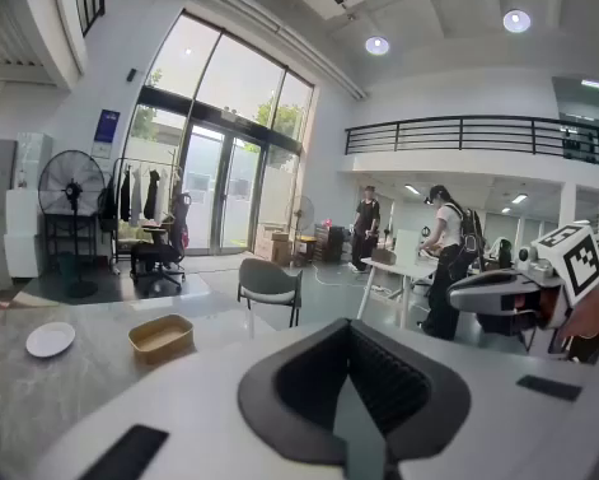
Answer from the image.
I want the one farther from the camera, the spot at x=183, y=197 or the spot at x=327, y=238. the spot at x=327, y=238
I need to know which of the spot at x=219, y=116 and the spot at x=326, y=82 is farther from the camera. the spot at x=326, y=82
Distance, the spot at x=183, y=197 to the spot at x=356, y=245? ~10.6 feet
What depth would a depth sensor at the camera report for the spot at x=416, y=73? ~11.4 feet
